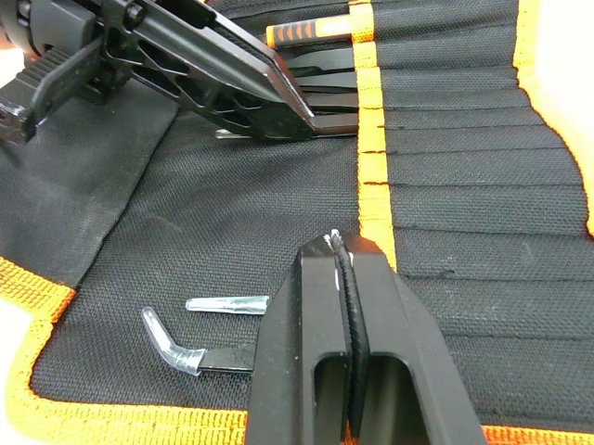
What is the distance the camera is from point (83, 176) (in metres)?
0.144

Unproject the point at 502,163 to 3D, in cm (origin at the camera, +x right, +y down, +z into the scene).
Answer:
(6.7, -1.8, 11.9)

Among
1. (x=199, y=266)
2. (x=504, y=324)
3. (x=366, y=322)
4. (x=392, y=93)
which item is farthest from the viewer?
(x=392, y=93)

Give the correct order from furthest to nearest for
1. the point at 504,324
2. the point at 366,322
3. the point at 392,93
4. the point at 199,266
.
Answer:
1. the point at 392,93
2. the point at 199,266
3. the point at 504,324
4. the point at 366,322

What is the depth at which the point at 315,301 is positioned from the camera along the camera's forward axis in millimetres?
65

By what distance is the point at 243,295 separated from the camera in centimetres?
10.5

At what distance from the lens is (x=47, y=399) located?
0.094 meters

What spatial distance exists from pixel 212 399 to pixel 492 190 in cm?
10.0

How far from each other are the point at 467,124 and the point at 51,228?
156 millimetres

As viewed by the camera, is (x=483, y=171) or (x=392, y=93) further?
(x=392, y=93)

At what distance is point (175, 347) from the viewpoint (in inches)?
3.85

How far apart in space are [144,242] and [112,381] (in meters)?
0.045

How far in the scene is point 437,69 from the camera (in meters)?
0.159

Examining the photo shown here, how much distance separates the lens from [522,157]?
120 millimetres

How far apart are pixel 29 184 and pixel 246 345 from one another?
0.366ft

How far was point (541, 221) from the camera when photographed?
105 mm

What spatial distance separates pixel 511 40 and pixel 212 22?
12.5 centimetres

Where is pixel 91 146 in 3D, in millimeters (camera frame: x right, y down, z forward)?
(-86, -30, 152)

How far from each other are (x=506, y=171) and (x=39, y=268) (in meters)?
0.155

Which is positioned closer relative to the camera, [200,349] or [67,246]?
[200,349]

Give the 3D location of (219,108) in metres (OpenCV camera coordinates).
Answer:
(-0.029, -0.041, 0.134)

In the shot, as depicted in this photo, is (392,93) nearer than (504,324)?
No

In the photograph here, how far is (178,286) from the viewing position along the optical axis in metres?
0.110
